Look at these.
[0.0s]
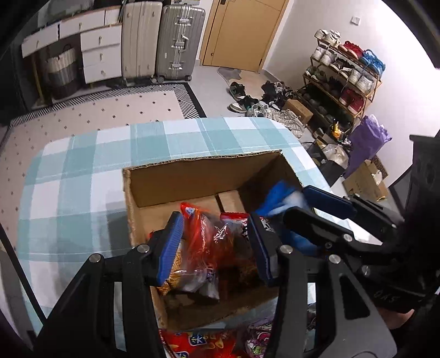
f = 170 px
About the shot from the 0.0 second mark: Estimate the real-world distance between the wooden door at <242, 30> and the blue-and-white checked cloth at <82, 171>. 2.283 m.
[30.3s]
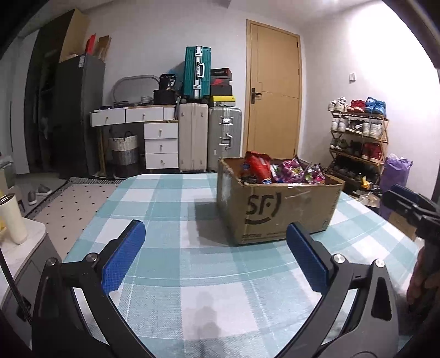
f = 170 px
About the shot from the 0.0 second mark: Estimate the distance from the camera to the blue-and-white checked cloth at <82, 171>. 0.242 m.
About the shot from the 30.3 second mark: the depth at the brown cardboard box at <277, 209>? 0.236 m.
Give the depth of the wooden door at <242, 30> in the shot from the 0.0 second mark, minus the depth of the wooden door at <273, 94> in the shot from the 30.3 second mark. -0.672 m.
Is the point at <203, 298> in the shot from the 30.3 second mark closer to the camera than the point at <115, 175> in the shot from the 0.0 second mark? Yes.
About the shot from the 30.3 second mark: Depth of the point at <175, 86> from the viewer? 1.673 m.
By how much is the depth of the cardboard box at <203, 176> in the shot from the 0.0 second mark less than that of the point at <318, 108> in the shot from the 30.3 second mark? 1.845 m.
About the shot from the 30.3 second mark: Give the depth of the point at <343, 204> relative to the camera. 0.377 m.
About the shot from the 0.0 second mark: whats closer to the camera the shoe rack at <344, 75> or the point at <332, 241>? The point at <332, 241>.
